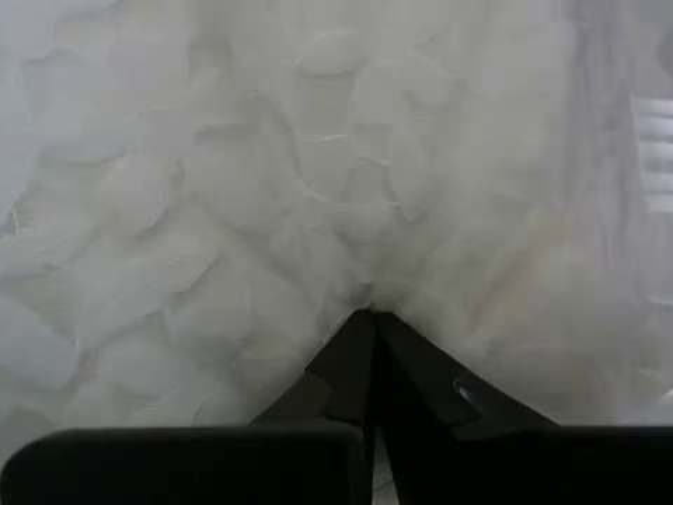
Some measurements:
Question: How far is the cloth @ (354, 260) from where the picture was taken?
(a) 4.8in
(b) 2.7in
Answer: (a)

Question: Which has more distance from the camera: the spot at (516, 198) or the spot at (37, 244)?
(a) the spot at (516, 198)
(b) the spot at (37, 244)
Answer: (a)

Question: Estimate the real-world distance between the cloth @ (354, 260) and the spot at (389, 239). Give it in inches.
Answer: 0.4in.

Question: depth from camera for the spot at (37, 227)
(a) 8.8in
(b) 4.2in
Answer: (b)

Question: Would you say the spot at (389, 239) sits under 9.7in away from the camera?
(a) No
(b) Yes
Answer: (b)

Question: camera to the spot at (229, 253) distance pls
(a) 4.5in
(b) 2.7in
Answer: (a)

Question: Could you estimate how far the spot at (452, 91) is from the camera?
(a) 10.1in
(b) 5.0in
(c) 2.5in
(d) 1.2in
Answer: (b)

